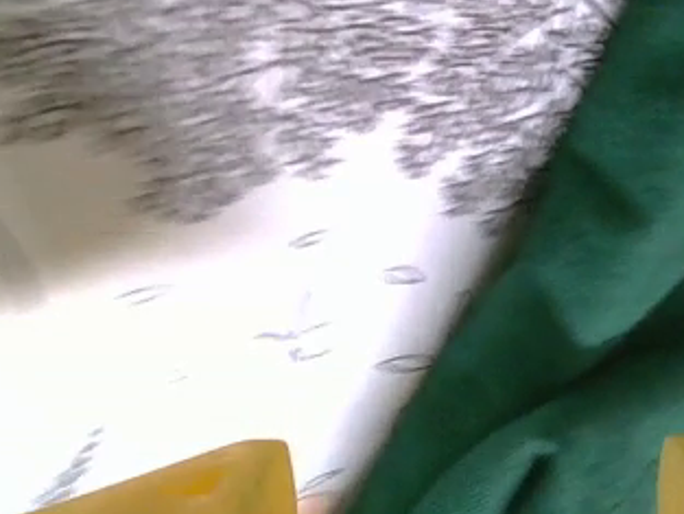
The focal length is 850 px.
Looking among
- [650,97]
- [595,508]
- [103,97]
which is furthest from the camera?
[595,508]

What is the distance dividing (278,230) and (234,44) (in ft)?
0.090

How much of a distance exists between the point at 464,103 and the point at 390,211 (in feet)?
0.059

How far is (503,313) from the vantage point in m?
0.131

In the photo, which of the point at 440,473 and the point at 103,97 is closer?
the point at 103,97

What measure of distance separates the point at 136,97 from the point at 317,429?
0.226 feet

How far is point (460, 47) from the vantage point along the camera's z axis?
0.104m

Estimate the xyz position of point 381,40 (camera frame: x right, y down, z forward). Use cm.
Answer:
(0.5, -2.5, 9.8)

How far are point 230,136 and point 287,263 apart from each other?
0.074 ft

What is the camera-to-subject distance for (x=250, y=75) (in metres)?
0.093

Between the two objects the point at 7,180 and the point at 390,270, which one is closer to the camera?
the point at 7,180

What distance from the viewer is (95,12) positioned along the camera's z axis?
0.267 ft

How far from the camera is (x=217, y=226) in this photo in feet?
0.342

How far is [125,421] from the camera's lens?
4.63 inches

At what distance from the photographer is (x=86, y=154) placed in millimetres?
90

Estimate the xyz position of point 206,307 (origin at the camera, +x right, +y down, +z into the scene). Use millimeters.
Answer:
(-17, 6, 112)

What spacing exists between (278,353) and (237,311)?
0.012 m

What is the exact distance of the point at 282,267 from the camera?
114 millimetres

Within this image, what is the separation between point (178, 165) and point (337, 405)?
0.057 m

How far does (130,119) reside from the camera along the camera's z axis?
9.0cm

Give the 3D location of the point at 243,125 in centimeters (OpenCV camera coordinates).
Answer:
(-1.1, -1.5, 9.7)

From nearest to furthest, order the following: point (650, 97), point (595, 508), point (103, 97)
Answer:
point (103, 97) < point (650, 97) < point (595, 508)
